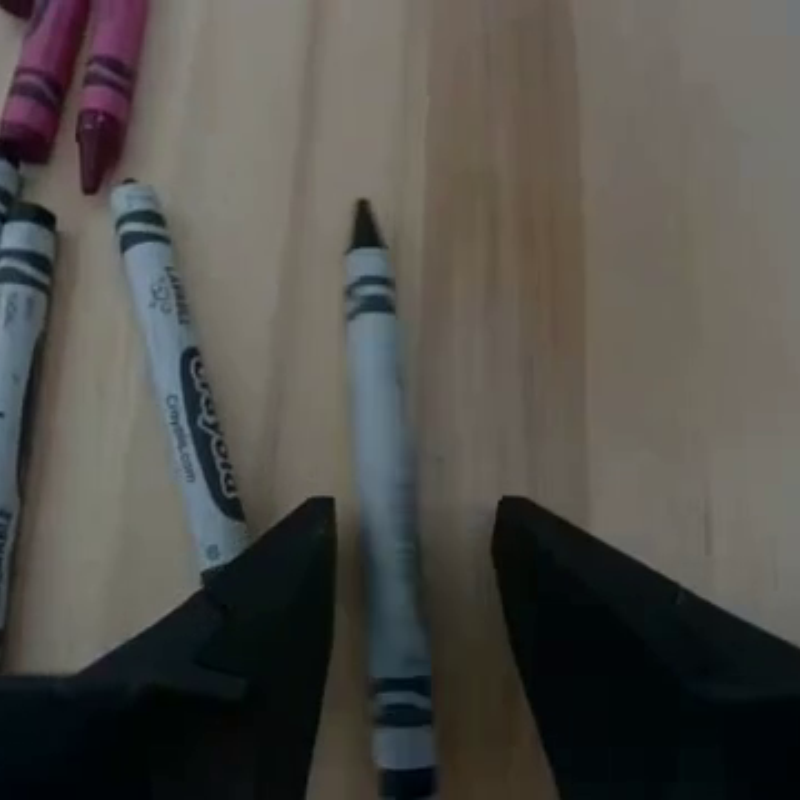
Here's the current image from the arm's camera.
To bring the pink crayon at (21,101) to the middle of the view, should the image content be dragged right or left?
Options: left | right
Answer:
right
Which side edge, right or left, would the pink crayon leave the frame through if it took the longest horizontal path out?
Options: left | right
Answer:
right
